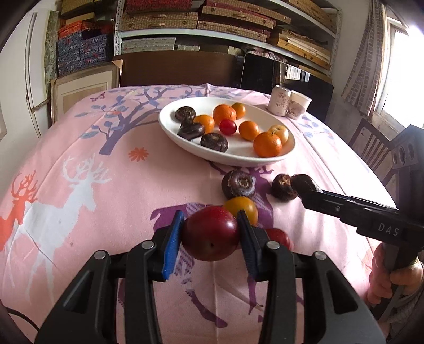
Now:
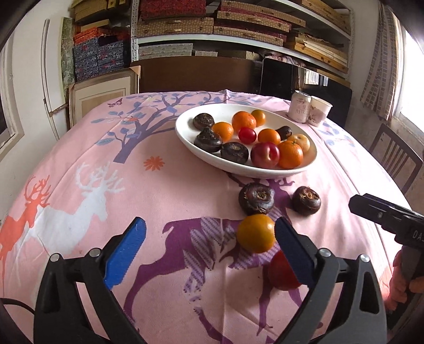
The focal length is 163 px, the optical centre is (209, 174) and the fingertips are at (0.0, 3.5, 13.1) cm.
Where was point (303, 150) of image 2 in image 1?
[282, 140]
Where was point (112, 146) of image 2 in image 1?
[97, 139]
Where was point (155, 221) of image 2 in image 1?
[143, 209]
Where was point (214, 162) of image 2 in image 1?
[196, 151]
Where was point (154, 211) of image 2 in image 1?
[141, 199]
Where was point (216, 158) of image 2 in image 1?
[199, 148]
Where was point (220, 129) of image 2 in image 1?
[201, 122]
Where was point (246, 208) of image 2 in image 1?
[229, 195]
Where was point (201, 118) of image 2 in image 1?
[183, 110]
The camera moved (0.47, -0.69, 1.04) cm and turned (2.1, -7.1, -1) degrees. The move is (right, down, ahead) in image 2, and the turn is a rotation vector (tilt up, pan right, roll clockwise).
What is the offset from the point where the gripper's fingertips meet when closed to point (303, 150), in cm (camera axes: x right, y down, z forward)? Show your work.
Match in image 1: (282, 140)
Lens distortion: too large to triangulate
Depth by eye ≈ 24.2 cm
Right of the camera ≈ 15.9 cm
Down from the camera ≈ -4.0 cm
From the fingertips = (right, down, depth) − fingertips = (15.9, -4.0, 24.2) − (0.0, 3.5, 13.1) = (15.9, -7.5, 11.1) cm
Between the fingers? no
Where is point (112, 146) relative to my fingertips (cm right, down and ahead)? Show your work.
Match in image 1: (97, 139)
Lens distortion: too large to triangulate
Depth by eye ≈ 25.9 cm
Right of the camera ≈ -17.9 cm
Down from the camera ≈ -5.1 cm
From the fingertips = (right, down, depth) − fingertips = (-17.9, -5.1, 25.9) − (0.0, 3.5, 13.1) = (-17.9, -8.6, 12.8) cm
Between the fingers? no
